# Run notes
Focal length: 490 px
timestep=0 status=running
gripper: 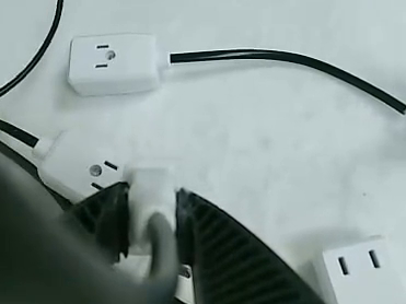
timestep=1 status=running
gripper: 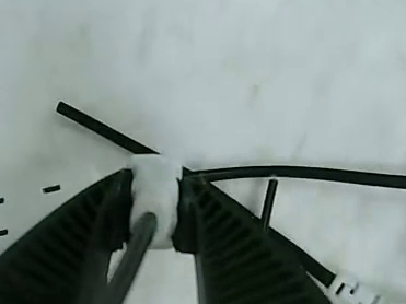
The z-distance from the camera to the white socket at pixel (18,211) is 21.1 centimeters.
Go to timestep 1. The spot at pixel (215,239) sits 11.1 centimeters from the camera.
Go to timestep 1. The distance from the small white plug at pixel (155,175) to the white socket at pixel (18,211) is 10.6 centimeters.
